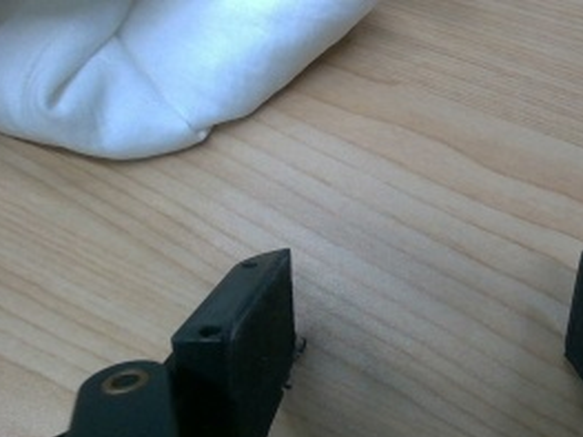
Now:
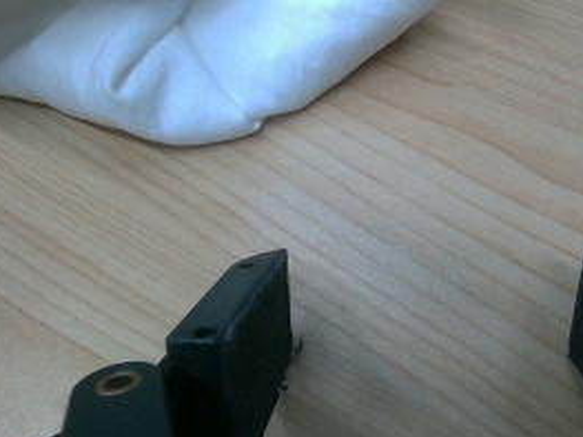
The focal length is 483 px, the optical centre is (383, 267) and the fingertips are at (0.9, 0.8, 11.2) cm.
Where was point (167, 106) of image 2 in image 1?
[107, 120]
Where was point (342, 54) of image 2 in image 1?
[285, 58]
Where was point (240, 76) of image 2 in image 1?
[181, 86]
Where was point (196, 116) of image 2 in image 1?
[138, 129]
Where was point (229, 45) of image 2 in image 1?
[168, 55]
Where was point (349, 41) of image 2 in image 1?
[290, 44]
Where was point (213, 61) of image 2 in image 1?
[154, 72]
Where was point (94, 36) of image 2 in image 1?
[25, 53]
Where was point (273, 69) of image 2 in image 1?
[215, 77]
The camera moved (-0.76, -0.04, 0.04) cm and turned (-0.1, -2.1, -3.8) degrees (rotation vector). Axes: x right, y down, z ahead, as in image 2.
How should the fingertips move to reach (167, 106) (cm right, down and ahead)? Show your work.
Match in image 1: (107, 120)
Lens distortion: small
Corrected for the turn = (107, 120) rotated by (0.1, 2.1, 3.8) degrees = (140, 105)
Shift in x = 140 - 167 = -27 px
Pixels from centre = 140 - 383 = -243 px
Depth = (focal length · move right - pixels from centre · move ahead) / shift = (483 · (-0.76) - (-243) · 0.04) / (-27) = (-367.08 - (-9.72)) / (-27) = -357.36 / (-27) = 13.2 cm
Right of the camera = (x - centre x) · depth / focal length = (167 - 383) · 13.2 / 483 = -5.9 cm
Down from the camera = (y - centre y) · depth / focal length = (106 - 267) · 13.2 / 483 = -4.4 cm
From the fingertips = (right, down, depth) - fingertips = (-5.9, -4.4, 13.2) - (0.9, 0.8, 11.2) = (-6.8, -5.2, 2.0) cm
Between the fingers? no
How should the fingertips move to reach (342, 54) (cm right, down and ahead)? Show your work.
Match in image 1: (285, 58)
Lens distortion: small
Corrected for the turn = (285, 58) rotated by (0.1, 2.1, 3.8) degrees = (317, 53)
Shift in x = 317 - 342 = -25 px
Pixels from centre = 317 - 383 = -66 px
Depth = (focal length · move right - pixels from centre · move ahead) / shift = (483 · (-0.76) - (-66) · 0.04) / (-25) = (-367.08 - (-2.64)) / (-25) = -364.44 / (-25) = 14.6 cm
Right of the camera = (x - centre x) · depth / focal length = (342 - 383) · 14.6 / 483 = -1.2 cm
Down from the camera = (y - centre y) · depth / focal length = (54 - 267) · 14.6 / 483 = -6.4 cm
From the fingertips = (right, down, depth) - fingertips = (-1.2, -6.4, 14.6) - (0.9, 0.8, 11.2) = (-2.1, -7.2, 3.4) cm
Between the fingers? no
